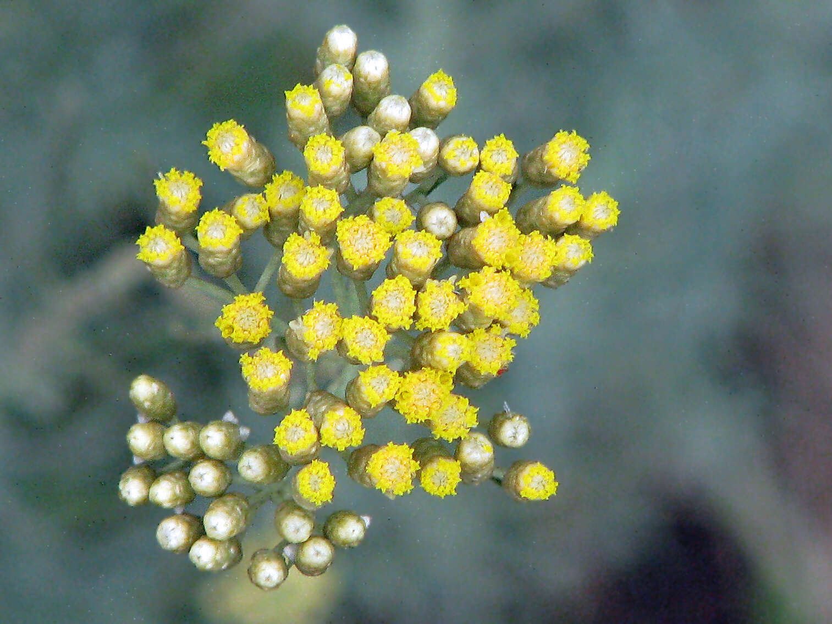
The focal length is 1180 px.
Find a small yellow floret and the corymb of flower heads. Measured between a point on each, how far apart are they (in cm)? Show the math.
Small yellow floret: pixel (423, 393), depth ≈ 8.3 cm
Corymb of flower heads: pixel (355, 311), depth ≈ 8.9 cm
Gap in the image plane ≈ 0.8 cm
Depth gap = 8.9 - 8.3 = 0.6 cm
Distance = sqrt(gap in the image plane^2 + depth gap^2) = sqrt(0.8^2 + 0.6^2) = 1.0 cm
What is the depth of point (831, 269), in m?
0.088
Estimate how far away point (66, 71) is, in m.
0.081
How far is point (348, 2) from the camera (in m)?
0.087
